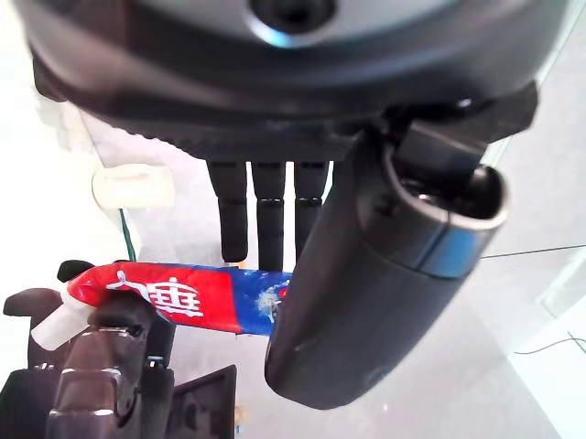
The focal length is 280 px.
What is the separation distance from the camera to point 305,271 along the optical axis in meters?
0.073

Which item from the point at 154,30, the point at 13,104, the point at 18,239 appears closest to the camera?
the point at 154,30

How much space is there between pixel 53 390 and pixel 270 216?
151 mm

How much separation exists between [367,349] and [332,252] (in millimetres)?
27

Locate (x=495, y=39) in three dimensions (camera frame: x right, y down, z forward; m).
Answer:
(0.029, -0.028, 0.040)

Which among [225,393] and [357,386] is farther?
[225,393]

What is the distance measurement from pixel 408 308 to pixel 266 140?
0.048 metres

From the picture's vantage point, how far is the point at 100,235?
1.662 ft

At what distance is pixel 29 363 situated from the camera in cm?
15.0

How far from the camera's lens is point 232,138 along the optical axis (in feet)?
0.203

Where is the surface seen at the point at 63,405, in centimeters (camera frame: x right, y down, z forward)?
(-7.4, 5.7, 8.9)

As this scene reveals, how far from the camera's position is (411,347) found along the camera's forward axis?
0.228ft

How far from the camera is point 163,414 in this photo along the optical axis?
16.7 cm

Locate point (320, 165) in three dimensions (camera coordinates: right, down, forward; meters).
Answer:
(0.013, -0.030, 0.128)

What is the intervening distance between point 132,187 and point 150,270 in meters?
0.462

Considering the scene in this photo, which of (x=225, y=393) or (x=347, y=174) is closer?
(x=347, y=174)

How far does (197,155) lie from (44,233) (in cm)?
52.2

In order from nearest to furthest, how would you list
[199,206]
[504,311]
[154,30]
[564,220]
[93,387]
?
1. [154,30]
2. [93,387]
3. [199,206]
4. [564,220]
5. [504,311]

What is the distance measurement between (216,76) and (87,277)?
123 millimetres

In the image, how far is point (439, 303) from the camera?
61mm

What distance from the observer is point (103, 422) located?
0.090 metres

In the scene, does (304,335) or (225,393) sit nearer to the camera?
(304,335)

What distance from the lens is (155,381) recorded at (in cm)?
17.2
